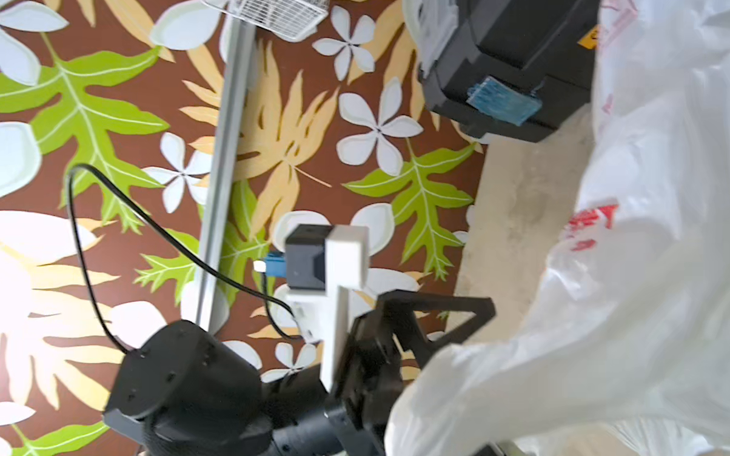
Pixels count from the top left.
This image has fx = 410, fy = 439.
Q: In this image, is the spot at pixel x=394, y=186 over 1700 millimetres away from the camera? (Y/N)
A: N
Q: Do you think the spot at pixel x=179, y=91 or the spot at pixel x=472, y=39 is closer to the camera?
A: The spot at pixel x=472, y=39
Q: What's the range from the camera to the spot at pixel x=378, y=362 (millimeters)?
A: About 266 millimetres
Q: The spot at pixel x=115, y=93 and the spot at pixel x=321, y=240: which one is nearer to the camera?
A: The spot at pixel x=321, y=240
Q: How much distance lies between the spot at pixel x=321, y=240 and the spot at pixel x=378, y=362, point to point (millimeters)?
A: About 89 millimetres
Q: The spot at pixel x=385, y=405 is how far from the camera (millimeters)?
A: About 240 millimetres
